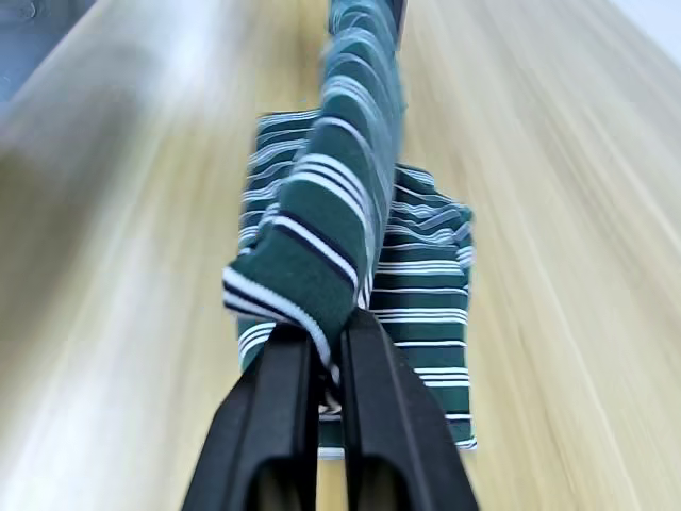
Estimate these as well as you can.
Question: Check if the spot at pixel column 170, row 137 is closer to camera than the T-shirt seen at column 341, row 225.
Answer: no

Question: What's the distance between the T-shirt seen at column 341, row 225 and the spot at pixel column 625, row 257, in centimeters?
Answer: 32.4 cm

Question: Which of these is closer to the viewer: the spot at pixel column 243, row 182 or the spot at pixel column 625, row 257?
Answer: the spot at pixel column 243, row 182

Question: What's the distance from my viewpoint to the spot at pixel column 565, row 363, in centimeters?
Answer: 22.0 cm

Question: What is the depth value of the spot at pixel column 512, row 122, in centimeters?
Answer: 36.9 cm

